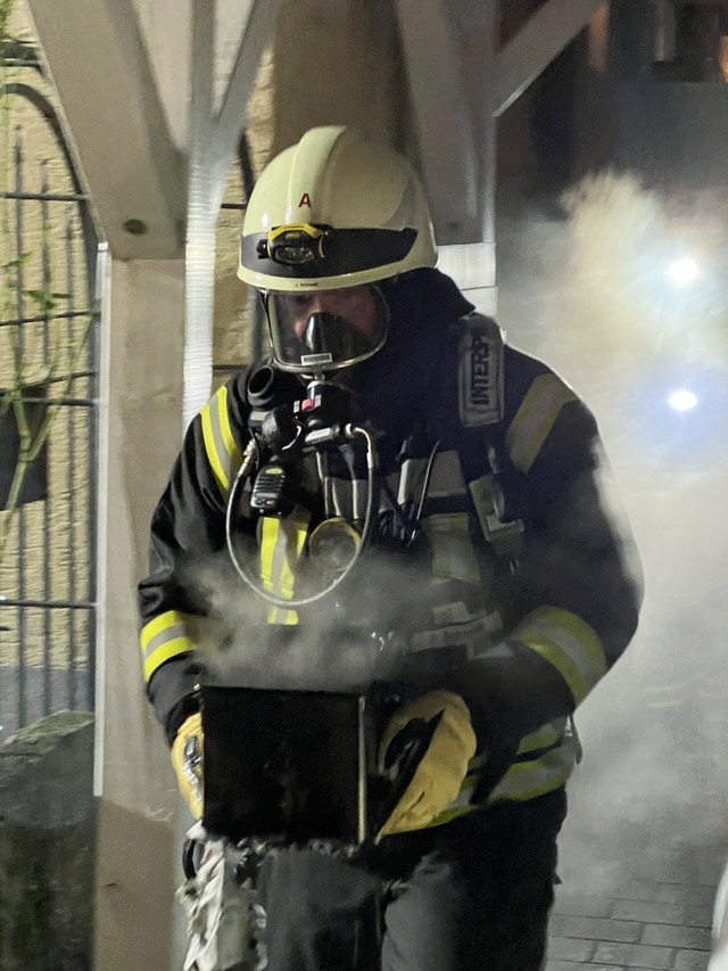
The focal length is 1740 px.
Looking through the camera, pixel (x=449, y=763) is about 2.23 m away.
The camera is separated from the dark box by 2.28 m.
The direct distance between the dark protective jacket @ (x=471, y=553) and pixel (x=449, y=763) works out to 0.30 m.
